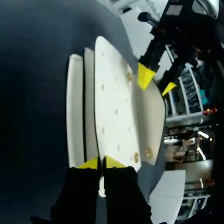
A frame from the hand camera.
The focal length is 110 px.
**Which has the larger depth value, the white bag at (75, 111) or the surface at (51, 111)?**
white bag at (75, 111)

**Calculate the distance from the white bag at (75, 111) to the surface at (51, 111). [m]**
0.033

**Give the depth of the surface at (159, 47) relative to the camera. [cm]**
13.1

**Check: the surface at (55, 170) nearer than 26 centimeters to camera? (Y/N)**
Y

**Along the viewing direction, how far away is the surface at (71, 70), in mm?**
148

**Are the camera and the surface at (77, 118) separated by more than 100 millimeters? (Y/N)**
Y

